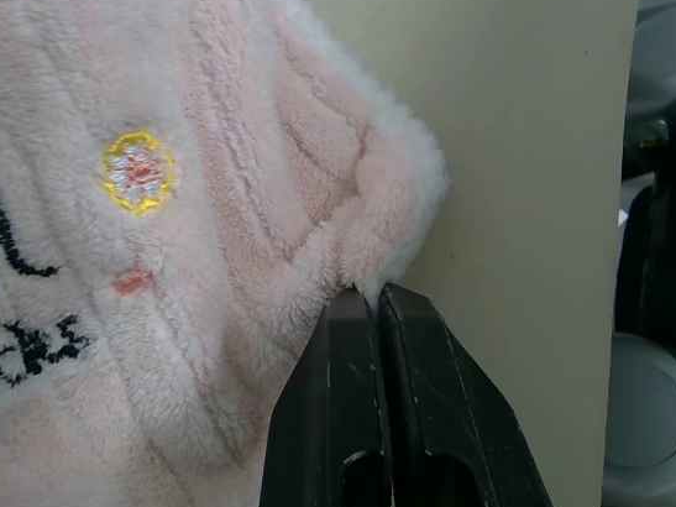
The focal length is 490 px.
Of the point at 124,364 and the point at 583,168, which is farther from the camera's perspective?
the point at 583,168

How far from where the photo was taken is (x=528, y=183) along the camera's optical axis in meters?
0.116

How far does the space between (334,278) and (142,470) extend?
48mm

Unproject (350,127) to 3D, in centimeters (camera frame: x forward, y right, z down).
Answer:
(10.4, 0.3, -2.7)

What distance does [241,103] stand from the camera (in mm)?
99

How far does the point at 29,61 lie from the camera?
2.96 inches

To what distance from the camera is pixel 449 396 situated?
0.065 m

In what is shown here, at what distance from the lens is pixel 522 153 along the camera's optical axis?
11.8 centimetres

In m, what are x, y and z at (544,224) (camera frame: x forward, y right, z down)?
(0.114, 0.048, -0.007)

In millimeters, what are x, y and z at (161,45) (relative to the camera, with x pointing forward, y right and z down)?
(89, -33, -38)

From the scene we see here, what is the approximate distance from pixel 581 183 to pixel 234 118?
0.275 ft

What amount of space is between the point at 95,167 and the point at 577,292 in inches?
4.07

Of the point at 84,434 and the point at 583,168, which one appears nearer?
the point at 84,434

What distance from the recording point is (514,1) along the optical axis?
0.446 feet

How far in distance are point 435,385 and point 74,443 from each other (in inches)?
2.44

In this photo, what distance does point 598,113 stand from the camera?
128 millimetres

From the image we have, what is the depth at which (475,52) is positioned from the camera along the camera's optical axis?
126 mm

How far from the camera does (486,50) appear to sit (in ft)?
0.419

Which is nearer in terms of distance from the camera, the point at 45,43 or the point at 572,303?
the point at 45,43

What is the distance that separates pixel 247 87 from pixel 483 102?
0.191ft
